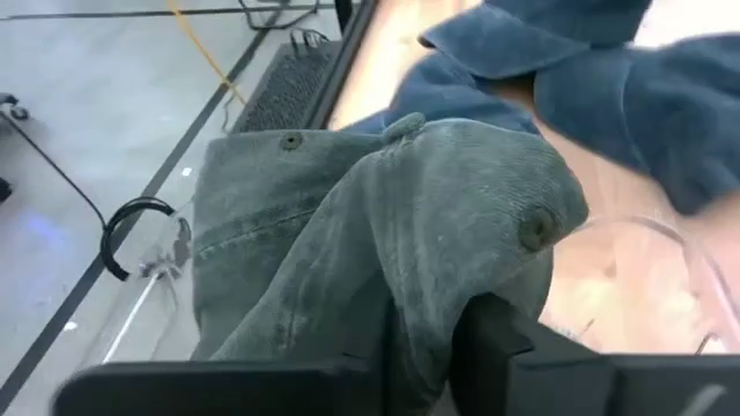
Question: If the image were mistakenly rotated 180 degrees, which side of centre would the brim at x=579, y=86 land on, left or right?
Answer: left

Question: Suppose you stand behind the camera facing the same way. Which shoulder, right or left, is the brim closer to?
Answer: right

